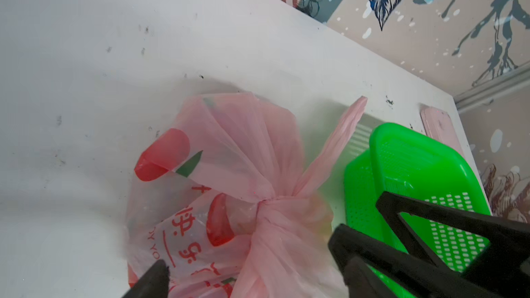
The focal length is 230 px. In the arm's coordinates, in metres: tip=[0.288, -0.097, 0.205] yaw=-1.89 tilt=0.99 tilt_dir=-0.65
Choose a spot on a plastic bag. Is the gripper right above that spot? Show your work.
Plastic bag: pixel (227, 213)
Spot straight below the gripper: (197, 265)
Gap right in the image ~ 0.016 m
Gap up in the image ~ 0.033 m
Image right, in the arm's axes = (cos(yaw), sin(yaw)) = (cos(-1.89), sin(-1.89)) = (-0.314, -0.949)
Image up, in the arm's axes = (-sin(yaw), cos(yaw)) = (0.949, -0.314)
Move = gap right * image right + gap up * image up = 0.016 * (-0.314, -0.949) + 0.033 * (0.949, -0.314) = (0.026, -0.026) m
Target = tip + move = (0.288, -0.097) + (0.026, -0.026) = (0.314, -0.123) m
Length of the move = sqrt(0.026**2 + (-0.026)**2) = 0.037 m
Lined up (within 0.02 m)? 0.037 >= 0.02, so no
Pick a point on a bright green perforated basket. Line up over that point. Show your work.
Bright green perforated basket: pixel (407, 165)
Spot straight below the gripper: (197, 265)
Gap right in the image ~ 0.390 m
Gap up in the image ~ 0.147 m
Image right, in the arm's axes = (cos(yaw), sin(yaw)) = (cos(-1.89), sin(-1.89)) = (-0.314, -0.949)
Image up, in the arm's axes = (-sin(yaw), cos(yaw)) = (0.949, -0.314)
Move = gap right * image right + gap up * image up = 0.390 * (-0.314, -0.949) + 0.147 * (0.949, -0.314) = (0.017, -0.416) m
Target = tip + move = (0.288, -0.097) + (0.017, -0.416) = (0.305, -0.513) m
Length of the move = sqrt(0.017**2 + (-0.416)**2) = 0.416 m
Lined up before the move (within 0.02 m)? 0.416 >= 0.02, so no
